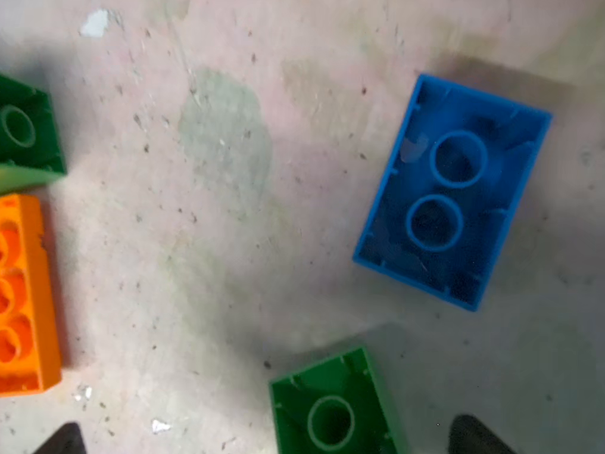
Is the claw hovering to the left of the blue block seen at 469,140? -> Yes
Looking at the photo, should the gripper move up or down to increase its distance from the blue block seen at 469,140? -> down
